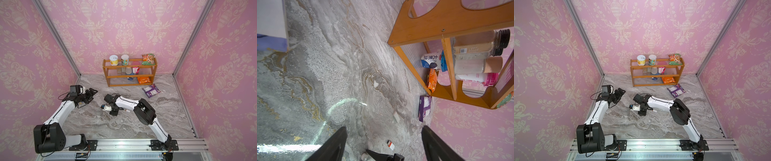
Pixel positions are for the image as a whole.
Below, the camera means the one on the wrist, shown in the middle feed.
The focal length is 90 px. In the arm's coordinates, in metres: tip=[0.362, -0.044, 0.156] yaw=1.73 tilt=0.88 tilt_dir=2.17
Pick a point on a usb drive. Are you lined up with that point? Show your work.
Usb drive: at (390, 145)
Going straight down, the gripper lands at: (334, 97)
Error right in the image ≈ 0.181 m
Error up in the image ≈ -0.221 m
Image right, in the arm's axes = (cos(yaw), sin(yaw)) = (cos(1.73), sin(1.73)) = (-0.159, 0.987)
Image up, in the arm's axes = (-sin(yaw), cos(yaw)) = (-0.987, -0.159)
Move = error right · image right + error up · image up = 0.181 · (-0.159, 0.987) + (-0.221) · (-0.987, -0.159) = (0.189, 0.214) m
Target = tip + move = (0.362, -0.044) + (0.189, 0.214) = (0.551, 0.170) m
Distance to move = √(0.189² + 0.214²) = 0.286 m
Lined up (within 0.02 m)? 0.286 ≥ 0.02, so no
